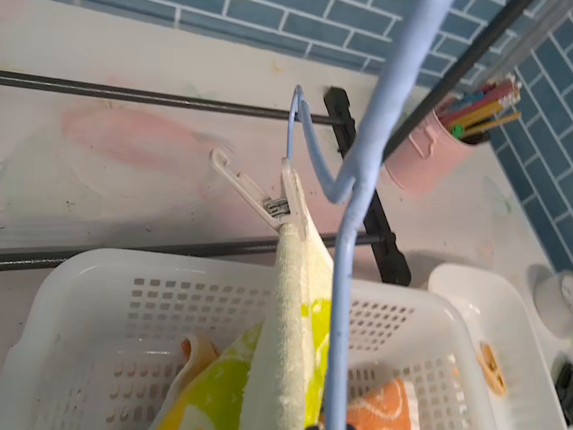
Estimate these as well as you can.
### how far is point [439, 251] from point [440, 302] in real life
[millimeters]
approx 203 millimeters

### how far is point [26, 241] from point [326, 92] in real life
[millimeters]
approx 427 millimeters

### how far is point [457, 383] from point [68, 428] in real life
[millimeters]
approx 304 millimeters

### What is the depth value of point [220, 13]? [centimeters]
The camera is 57 centimeters from point [220, 13].

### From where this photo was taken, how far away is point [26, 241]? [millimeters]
Its depth is about 352 millimeters.

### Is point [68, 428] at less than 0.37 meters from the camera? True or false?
true

